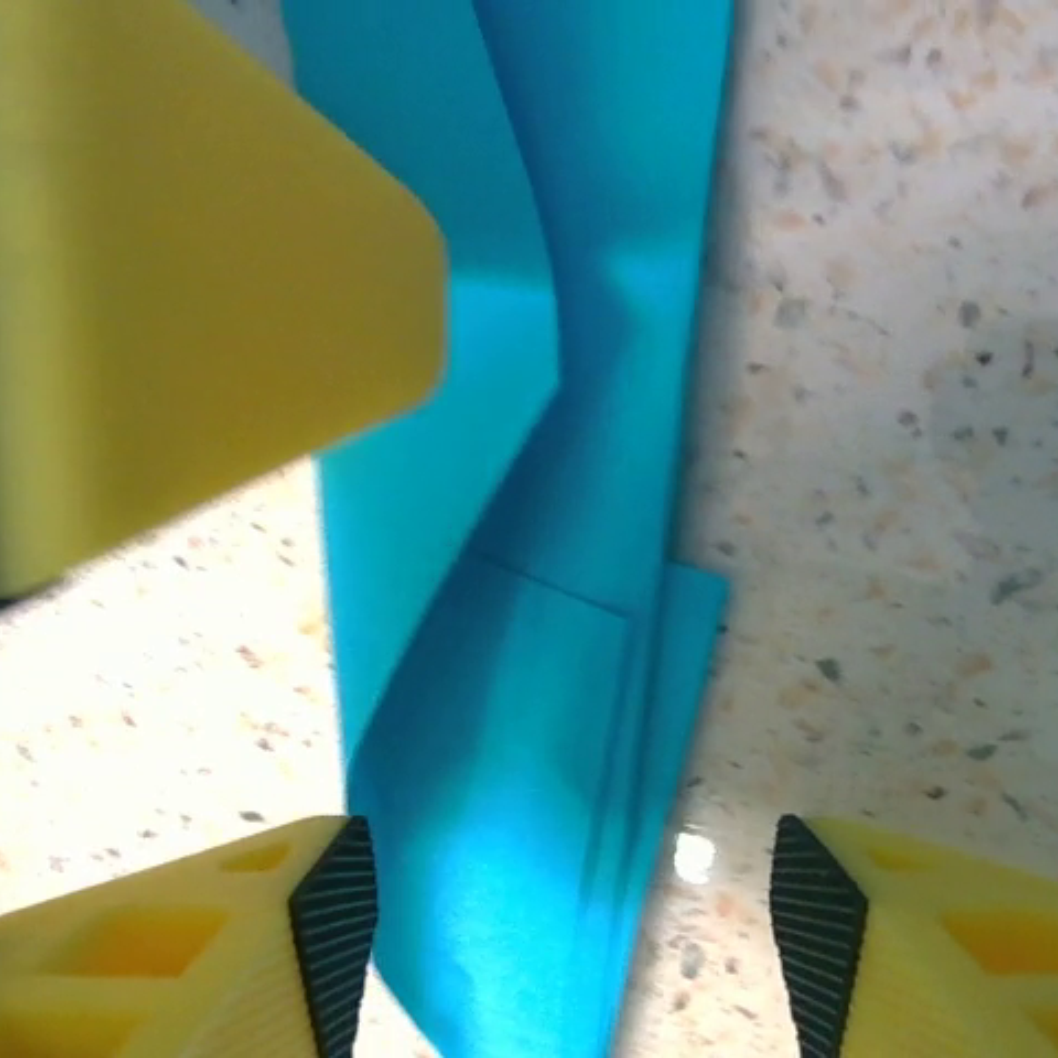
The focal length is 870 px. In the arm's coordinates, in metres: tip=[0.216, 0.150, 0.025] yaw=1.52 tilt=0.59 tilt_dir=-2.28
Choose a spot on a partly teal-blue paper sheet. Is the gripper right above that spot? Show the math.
Partly teal-blue paper sheet: at (525, 644)
Spot straight below the gripper: (643, 795)
Gap right in the image ≈ -0.018 m
Gap up in the image ≈ 0.018 m
Image right, in the arm's axes = (cos(yaw), sin(yaw)) = (cos(1.52), sin(1.52)) = (0.051, 0.999)
Image up, in the arm's axes = (-sin(yaw), cos(yaw)) = (-0.999, 0.051)
Move = gap right × image right + gap up × image up = -0.018 × (0.051, 0.999) + 0.018 × (-0.999, 0.051) = (-0.019, -0.017) m
Goal = tip + move = (0.216, 0.150) + (-0.019, -0.017) = (0.197, 0.133) m
Length of the move = √((-0.019)² + (-0.017)²) = 0.025 m
Lined up (within 0.02 m)? 0.025 ≥ 0.02, so no
